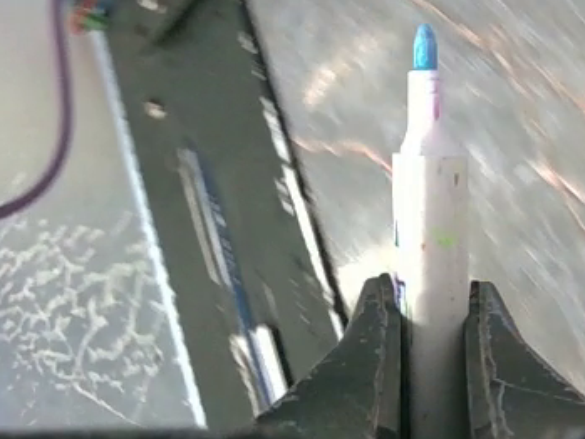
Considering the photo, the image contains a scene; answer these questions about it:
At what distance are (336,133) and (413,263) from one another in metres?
0.163

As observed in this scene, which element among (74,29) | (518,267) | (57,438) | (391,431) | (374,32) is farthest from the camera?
(74,29)

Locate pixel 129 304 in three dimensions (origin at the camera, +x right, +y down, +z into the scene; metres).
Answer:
(-0.088, 0.048, 0.436)

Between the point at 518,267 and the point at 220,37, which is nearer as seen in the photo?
the point at 518,267

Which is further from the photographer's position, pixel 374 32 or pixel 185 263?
pixel 185 263

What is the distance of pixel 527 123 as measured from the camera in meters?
0.224

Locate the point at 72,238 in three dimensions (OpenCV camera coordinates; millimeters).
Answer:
(-133, 12, 491)

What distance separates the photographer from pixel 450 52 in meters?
0.247

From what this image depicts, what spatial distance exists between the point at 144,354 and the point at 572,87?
0.294m

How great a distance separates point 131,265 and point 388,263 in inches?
7.83

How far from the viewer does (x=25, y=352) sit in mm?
563

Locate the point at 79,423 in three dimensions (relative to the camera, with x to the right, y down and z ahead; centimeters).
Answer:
(-13.1, 13.0, 50.0)

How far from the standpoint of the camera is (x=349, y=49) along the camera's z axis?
11.30 inches

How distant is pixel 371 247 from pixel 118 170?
20.2 centimetres

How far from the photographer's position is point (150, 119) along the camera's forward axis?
1.327 ft

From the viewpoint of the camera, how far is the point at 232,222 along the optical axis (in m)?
0.356

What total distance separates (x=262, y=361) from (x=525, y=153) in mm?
171

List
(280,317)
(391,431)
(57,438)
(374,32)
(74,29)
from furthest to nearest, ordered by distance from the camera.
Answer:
(74,29), (280,317), (374,32), (391,431), (57,438)

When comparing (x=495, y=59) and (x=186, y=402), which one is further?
(x=186, y=402)

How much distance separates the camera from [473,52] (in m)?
0.239

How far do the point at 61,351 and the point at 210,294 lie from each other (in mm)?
186

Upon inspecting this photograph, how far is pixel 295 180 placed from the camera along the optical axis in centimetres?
32.0

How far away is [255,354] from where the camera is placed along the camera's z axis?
0.347 metres
